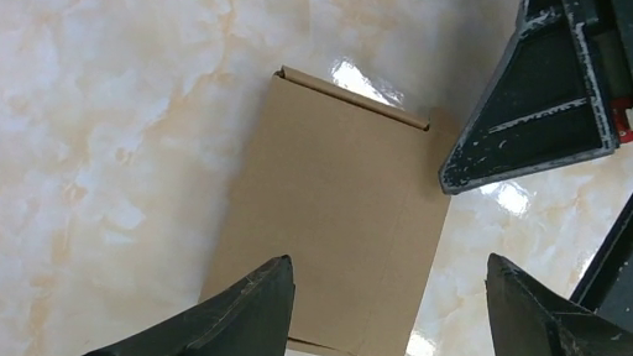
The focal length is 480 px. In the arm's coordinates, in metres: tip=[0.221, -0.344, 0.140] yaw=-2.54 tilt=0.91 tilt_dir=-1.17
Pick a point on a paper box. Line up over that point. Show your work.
Paper box: at (335, 225)
Where the gripper would land: (340, 248)
Offset right in the image ≈ -0.002 m
Offset up in the image ≈ 0.011 m
Image right, in the arm's axes = (cos(yaw), sin(yaw)) = (cos(-2.54), sin(-2.54)) = (-0.824, -0.566)
Image up, in the arm's axes = (-sin(yaw), cos(yaw)) = (0.566, -0.824)
Move = offset right × image right + offset up × image up = -0.002 × (-0.824, -0.566) + 0.011 × (0.566, -0.824) = (0.008, -0.008) m
Goal = tip + move = (0.221, -0.344) + (0.008, -0.008) = (0.229, -0.352) m
Distance to move = √(0.008² + (-0.008)²) = 0.011 m
Lined up to begin with (within 0.02 m)? 0.011 < 0.02, so yes
